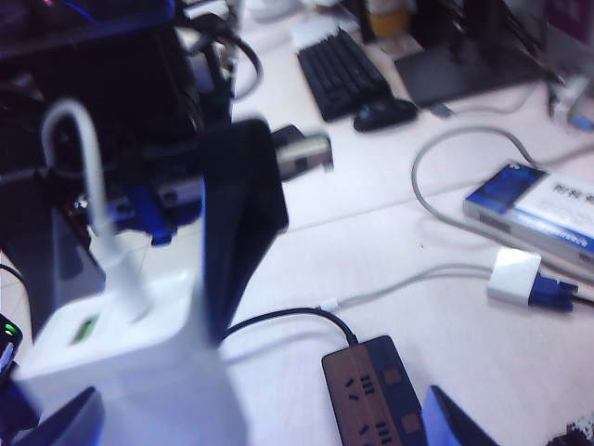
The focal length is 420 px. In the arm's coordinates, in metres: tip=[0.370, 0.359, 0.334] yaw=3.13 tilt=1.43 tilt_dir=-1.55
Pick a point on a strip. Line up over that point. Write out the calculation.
Strip: pixel (376, 394)
Where the gripper would land: below the image
Offset right in the image ≈ 0.008 m
Offset up in the image ≈ 0.135 m
Image right, in the arm's axes = (cos(yaw), sin(yaw)) = (cos(3.13), sin(3.13)) = (-1.000, 0.012)
Image up, in the arm's axes = (-sin(yaw), cos(yaw)) = (-0.012, -1.000)
Move = offset right × image right + offset up × image up = 0.008 × (-1.000, 0.012) + 0.135 × (-0.012, -1.000) = (-0.010, -0.135) m
Goal = tip + move = (0.370, 0.359) + (-0.010, -0.135) = (0.360, 0.224) m
Distance to move = √((-0.010)² + (-0.135)²) = 0.135 m
Already lined up (within 0.02 m)? 0.135 ≥ 0.02, so no
